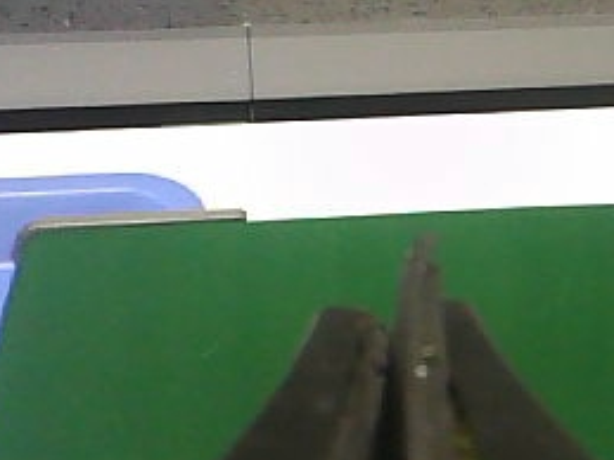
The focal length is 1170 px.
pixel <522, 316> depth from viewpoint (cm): 37
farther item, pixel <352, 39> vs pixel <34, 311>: pixel <352, 39>
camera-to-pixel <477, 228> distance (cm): 41
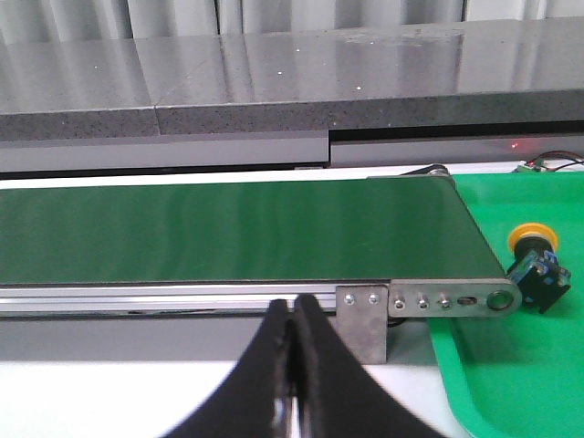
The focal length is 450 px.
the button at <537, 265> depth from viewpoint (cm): 34
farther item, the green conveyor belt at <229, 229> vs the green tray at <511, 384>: green conveyor belt
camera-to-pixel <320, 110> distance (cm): 57
